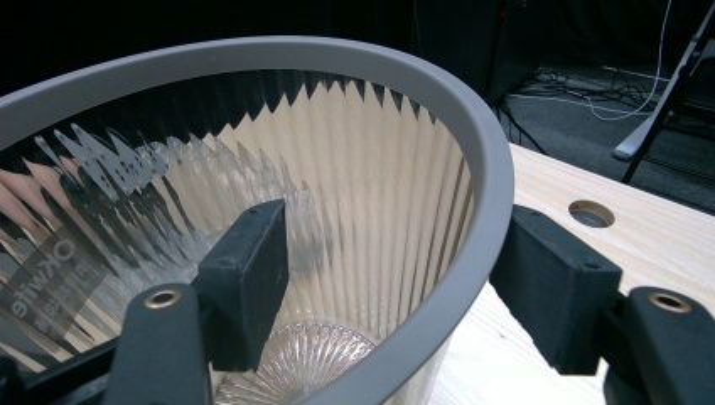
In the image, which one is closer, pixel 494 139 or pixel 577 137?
pixel 494 139

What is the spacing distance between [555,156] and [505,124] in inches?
12.50

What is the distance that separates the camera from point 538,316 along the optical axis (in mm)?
79

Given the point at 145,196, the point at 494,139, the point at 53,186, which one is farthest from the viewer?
the point at 145,196

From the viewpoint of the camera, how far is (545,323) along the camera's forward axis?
77mm

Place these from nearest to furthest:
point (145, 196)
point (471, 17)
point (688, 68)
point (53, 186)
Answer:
point (53, 186)
point (145, 196)
point (688, 68)
point (471, 17)

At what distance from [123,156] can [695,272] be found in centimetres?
51.4

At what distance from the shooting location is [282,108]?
0.212 metres

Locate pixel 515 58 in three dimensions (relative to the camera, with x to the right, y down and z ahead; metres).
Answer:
(0.794, -0.722, 1.830)

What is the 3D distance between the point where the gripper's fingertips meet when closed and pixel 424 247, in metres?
0.074

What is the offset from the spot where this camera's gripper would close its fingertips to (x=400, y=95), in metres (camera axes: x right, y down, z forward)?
(0.012, -0.057, 0.060)

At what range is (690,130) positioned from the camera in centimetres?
151.1

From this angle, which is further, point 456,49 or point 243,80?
point 456,49

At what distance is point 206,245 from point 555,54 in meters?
2.456

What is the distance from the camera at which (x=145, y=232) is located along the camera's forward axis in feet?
0.684

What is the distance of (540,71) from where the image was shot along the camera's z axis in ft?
7.143

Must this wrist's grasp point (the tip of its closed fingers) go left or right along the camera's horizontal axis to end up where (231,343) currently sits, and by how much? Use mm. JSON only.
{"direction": "left", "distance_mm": 33}

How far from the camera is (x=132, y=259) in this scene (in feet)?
0.674

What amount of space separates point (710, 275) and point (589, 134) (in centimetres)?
159.4

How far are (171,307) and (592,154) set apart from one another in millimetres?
1893

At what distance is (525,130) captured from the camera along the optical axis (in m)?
1.775

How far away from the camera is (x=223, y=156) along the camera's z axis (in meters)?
0.221

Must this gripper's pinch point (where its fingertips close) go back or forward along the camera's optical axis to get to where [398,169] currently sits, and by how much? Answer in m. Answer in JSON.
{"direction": "forward", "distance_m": 0.075}

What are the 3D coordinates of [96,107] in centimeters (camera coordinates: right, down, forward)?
(-13.0, -4.8, 18.2)

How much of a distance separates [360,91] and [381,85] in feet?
0.049

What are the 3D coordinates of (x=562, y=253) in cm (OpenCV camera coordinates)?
(4.1, 1.0, 7.2)

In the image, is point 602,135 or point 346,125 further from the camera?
point 602,135
